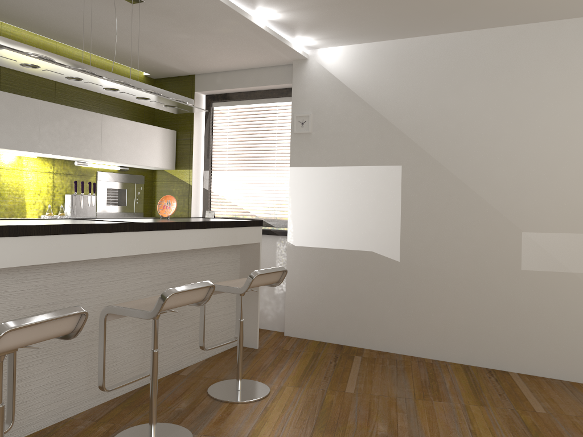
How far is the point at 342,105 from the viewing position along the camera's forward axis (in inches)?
183

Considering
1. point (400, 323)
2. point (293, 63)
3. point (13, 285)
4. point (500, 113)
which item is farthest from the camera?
point (293, 63)

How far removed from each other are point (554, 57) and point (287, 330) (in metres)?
3.27

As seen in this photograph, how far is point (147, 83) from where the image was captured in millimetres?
5648

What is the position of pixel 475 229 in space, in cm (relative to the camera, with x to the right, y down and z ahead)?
(150, 9, 414)

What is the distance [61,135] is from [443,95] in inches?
128

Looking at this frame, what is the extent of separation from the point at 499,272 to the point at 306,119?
85.7 inches

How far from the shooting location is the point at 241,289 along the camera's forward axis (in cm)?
316

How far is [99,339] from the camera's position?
2549mm

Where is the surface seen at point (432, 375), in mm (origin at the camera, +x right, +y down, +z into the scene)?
(1080, 1207, 3870)

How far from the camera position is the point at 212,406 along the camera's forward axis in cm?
315

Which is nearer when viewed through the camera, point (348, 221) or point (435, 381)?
point (435, 381)

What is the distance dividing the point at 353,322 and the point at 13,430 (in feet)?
9.29

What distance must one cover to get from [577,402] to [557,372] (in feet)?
1.58

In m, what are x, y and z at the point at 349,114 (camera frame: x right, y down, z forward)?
(0.53, -0.95, 4.61)

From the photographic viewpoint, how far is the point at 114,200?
5.27 meters

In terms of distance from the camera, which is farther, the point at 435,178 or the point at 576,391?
the point at 435,178

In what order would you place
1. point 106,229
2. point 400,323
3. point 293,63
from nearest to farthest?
point 106,229
point 400,323
point 293,63

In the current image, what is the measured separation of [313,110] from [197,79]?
1.51m

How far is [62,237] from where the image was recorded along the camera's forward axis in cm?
259

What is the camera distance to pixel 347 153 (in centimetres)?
463

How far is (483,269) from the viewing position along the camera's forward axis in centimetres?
411

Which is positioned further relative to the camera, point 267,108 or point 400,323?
point 267,108
